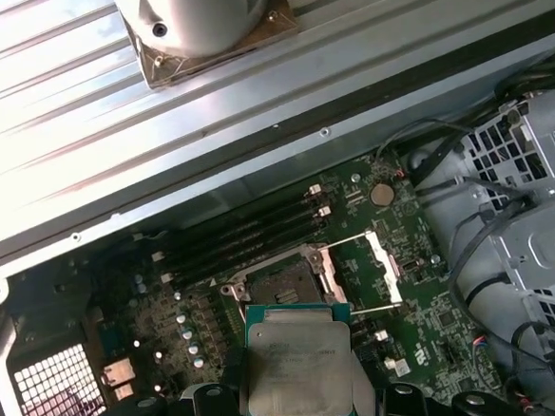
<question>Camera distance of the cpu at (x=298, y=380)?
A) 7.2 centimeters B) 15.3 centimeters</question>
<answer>B</answer>
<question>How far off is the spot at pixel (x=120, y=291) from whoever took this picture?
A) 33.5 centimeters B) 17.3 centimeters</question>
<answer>A</answer>
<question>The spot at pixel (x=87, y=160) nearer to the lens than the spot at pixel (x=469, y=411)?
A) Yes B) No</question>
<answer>B</answer>
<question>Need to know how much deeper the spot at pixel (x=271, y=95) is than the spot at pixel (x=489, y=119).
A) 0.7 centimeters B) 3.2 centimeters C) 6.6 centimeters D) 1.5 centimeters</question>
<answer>C</answer>
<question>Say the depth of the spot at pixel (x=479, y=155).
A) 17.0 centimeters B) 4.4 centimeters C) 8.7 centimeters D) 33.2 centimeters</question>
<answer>D</answer>
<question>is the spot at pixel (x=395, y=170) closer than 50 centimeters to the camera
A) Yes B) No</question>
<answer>A</answer>
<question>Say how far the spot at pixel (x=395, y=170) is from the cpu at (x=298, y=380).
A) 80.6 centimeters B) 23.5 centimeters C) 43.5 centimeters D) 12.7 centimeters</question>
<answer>B</answer>
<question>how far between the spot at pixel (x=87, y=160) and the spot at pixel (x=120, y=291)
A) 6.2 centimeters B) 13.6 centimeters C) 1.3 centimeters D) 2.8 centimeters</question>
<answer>B</answer>
